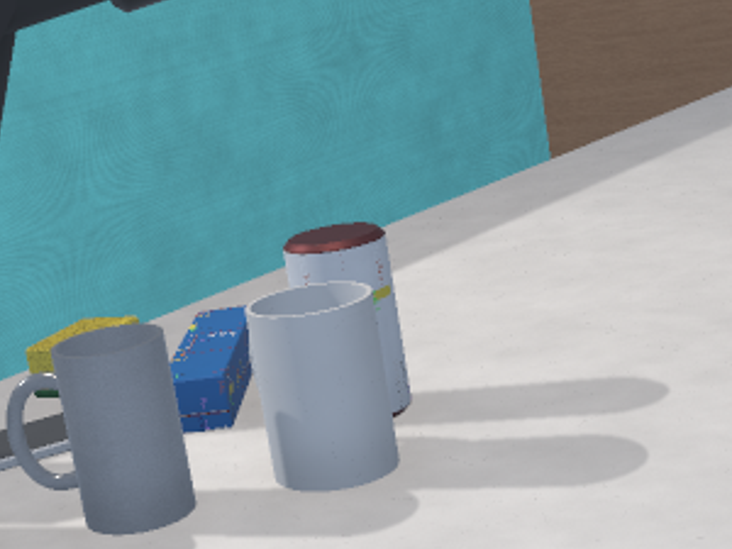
How much distance separates the camera from pixel column 303, row 245? Measure in meters.
0.98 meters

How much distance separates the camera from pixel column 45, row 352? Measure in meters.
1.16 meters

How much distance separates the camera from the box at column 213, row 369? Measure in meters.
1.04 meters

How much distance separates the camera from pixel column 294, row 335? Measure in meters.
0.87 meters

How much distance separates the camera from pixel column 215, row 198? Measure in meters.
1.87 meters

How much distance separates the camera from pixel column 503, row 208? Measure in meters.
1.61 meters

Based on this photo, what's the distance between pixel column 294, row 335 and the box at column 213, row 369? Measure in meters.
0.18 meters

